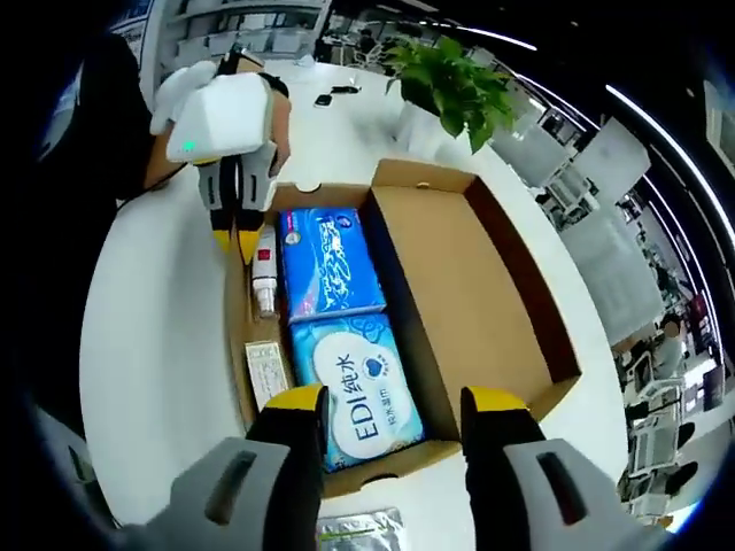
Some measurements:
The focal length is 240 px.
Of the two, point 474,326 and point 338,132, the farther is point 338,132.
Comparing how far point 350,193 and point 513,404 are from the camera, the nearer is point 513,404.
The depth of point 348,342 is 20.3 cm.
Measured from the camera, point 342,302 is 22.8 cm away.
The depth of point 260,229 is 21.6 cm.
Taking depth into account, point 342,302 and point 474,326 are 12.9 cm apart.
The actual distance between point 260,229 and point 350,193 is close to 11.6 cm.
